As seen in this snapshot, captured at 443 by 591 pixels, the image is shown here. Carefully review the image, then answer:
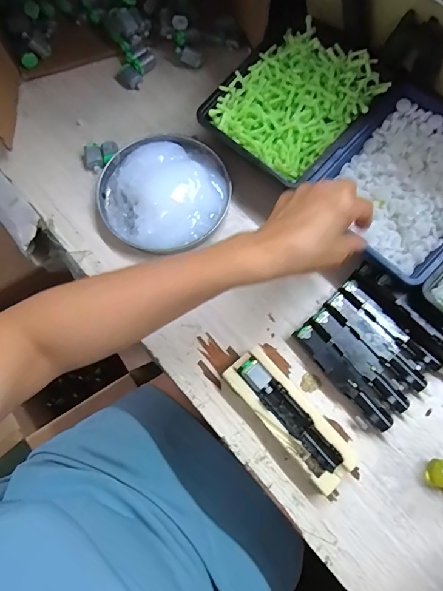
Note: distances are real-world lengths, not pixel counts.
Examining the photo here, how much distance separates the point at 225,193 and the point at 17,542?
0.348 m

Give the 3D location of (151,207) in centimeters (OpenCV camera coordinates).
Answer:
(-7.5, -9.4, 40.9)

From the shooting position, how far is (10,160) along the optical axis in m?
0.449

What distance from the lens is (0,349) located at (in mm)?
263

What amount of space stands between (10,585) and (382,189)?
42.3 cm

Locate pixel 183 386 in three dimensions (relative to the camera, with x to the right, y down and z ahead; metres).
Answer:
(-0.038, 0.090, 0.381)

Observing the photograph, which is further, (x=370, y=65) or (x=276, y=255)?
(x=370, y=65)

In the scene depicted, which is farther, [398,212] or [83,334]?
[398,212]

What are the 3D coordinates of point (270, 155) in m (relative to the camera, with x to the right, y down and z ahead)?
(0.052, -0.147, 0.404)

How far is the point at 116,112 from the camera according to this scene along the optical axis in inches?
18.71

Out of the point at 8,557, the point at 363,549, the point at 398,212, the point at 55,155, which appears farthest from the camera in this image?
the point at 55,155

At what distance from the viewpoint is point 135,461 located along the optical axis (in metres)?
0.441

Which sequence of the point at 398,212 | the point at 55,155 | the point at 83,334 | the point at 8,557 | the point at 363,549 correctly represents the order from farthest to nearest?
the point at 55,155, the point at 398,212, the point at 363,549, the point at 83,334, the point at 8,557

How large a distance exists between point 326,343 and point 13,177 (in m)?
0.401

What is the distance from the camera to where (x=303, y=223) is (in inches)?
11.37

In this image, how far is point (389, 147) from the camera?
392 mm

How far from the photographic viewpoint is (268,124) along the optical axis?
1.368 ft

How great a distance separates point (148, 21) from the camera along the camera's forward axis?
49.1 centimetres

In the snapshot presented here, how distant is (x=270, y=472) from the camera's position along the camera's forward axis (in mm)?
357

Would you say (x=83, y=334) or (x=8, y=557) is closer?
(x=8, y=557)

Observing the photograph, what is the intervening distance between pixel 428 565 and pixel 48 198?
525 millimetres

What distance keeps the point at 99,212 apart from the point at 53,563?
32.4cm

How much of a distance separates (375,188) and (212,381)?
0.847ft
